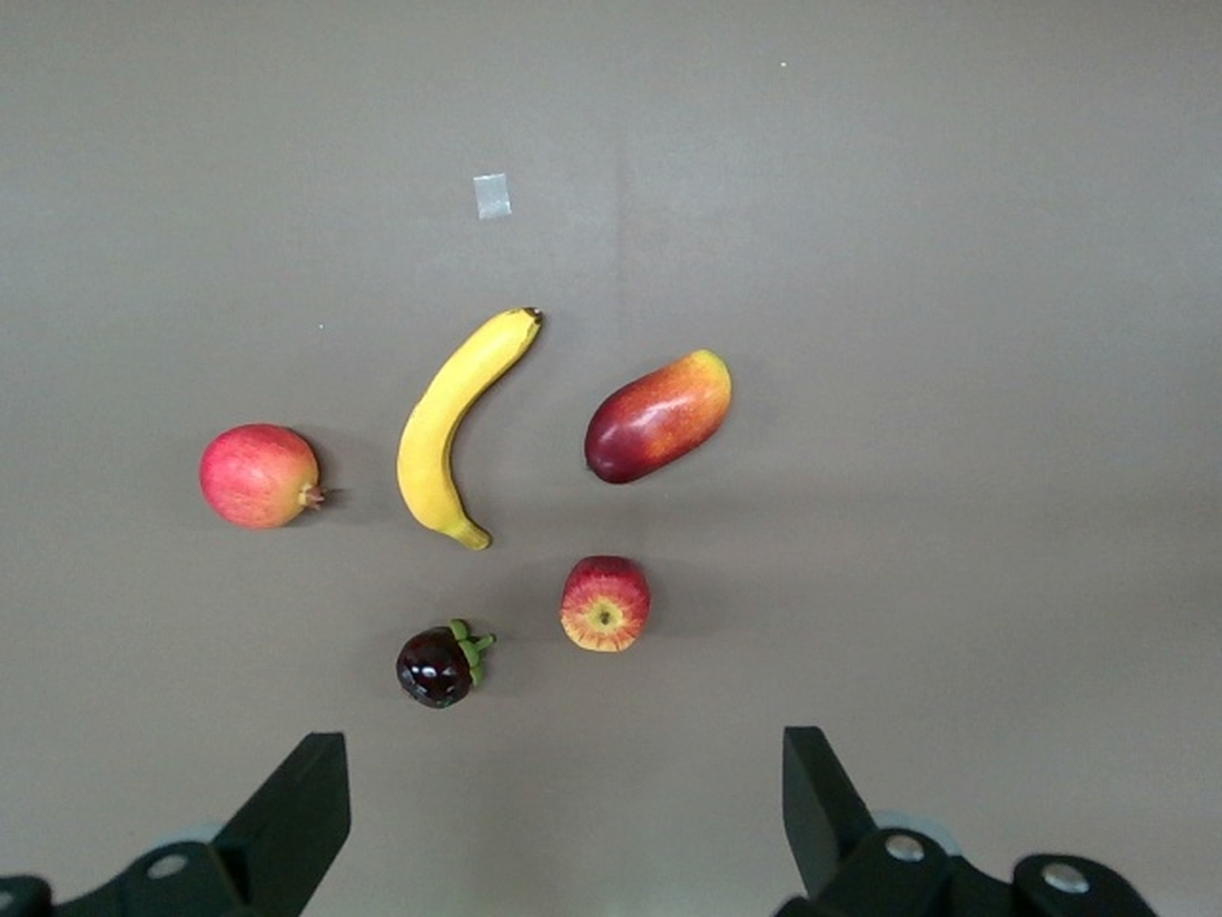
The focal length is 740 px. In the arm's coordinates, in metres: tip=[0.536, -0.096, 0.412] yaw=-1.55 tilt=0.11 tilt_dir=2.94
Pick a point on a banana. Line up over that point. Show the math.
Banana: at (455, 423)
Where the gripper would land: (614, 455)
Offset right in the picture ≈ -0.119 m
Offset up in the picture ≈ 0.021 m
Picture right, in the arm's axes = (cos(yaw), sin(yaw)) = (cos(-1.55), sin(-1.55)) = (0.021, -1.000)
Picture up, in the arm's axes = (-sin(yaw), cos(yaw)) = (1.000, 0.021)
Move = offset right × picture right + offset up × picture up = -0.119 × (0.021, -1.000) + 0.021 × (1.000, 0.021) = (0.019, 0.119) m
Target = tip + move = (0.536, -0.096) + (0.019, 0.119) = (0.555, 0.023) m
Length of the move = √(0.019² + 0.119²) = 0.121 m
Lined up before the move (within 0.02 m)? 0.121 ≥ 0.02, so no
